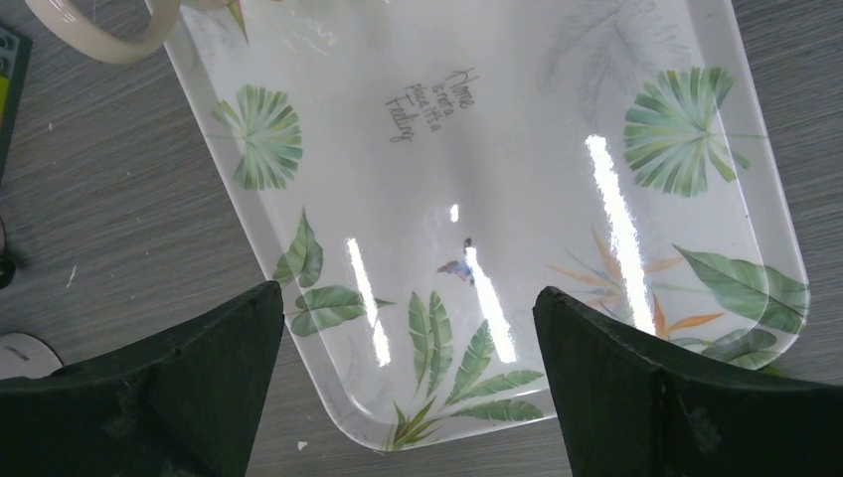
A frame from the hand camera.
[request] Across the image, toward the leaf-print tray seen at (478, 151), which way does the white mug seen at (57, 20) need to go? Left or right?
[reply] right
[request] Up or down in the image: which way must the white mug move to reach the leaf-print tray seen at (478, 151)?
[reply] down
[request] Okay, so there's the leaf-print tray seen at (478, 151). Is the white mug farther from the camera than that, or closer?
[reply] closer
